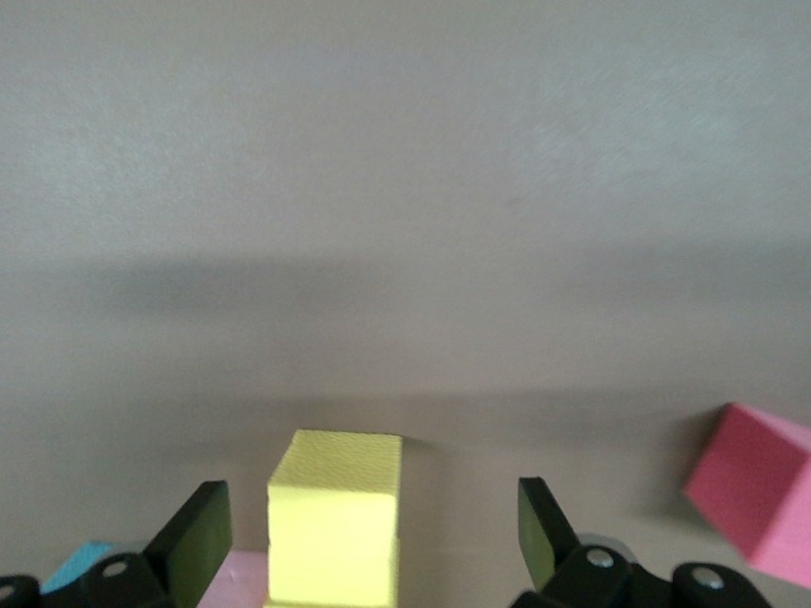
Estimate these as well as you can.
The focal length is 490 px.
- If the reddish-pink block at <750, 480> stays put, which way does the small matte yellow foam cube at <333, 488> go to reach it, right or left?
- Right.
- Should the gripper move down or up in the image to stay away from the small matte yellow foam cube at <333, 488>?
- Up.
